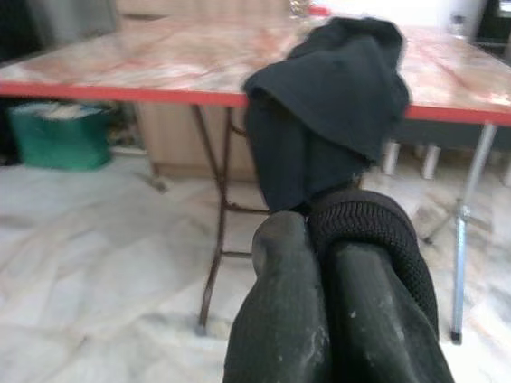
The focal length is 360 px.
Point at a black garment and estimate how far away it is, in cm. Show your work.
Position in the image: (324, 108)
Endpoints: (252, 150), (395, 69)
Size in pixels = sqrt((395 - 252)**2 + (150 - 69)**2) = 164 px
Physical size ~ 22.9 cm
Distance from the camera = focal length * physical size / size in pixels = 360 * 22.9 / 164 = 50.3 cm
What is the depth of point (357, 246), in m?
0.075
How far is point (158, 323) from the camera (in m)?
1.016
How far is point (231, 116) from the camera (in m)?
1.026
